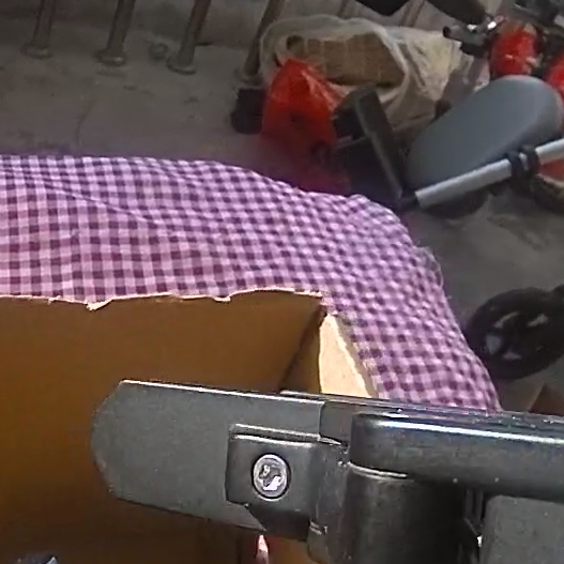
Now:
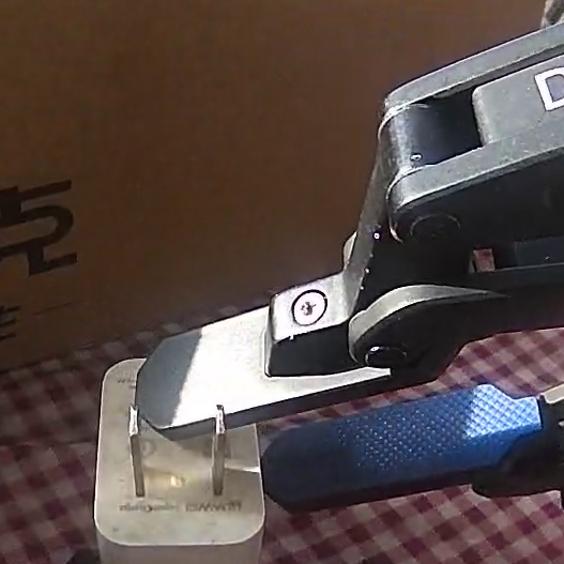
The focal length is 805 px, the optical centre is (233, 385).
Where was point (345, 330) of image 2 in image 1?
moved
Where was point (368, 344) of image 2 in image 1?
moved
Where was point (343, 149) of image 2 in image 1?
out of view
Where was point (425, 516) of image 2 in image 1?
out of view
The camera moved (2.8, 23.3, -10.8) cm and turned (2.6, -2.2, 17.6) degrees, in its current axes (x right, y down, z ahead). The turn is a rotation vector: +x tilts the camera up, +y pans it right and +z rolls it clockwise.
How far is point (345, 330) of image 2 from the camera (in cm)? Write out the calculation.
In image 1: it moved, so can't triangulate
Depth ≈ 10.7 cm
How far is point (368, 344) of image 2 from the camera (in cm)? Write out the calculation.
In image 1: it moved, so can't triangulate
Depth ≈ 10.2 cm
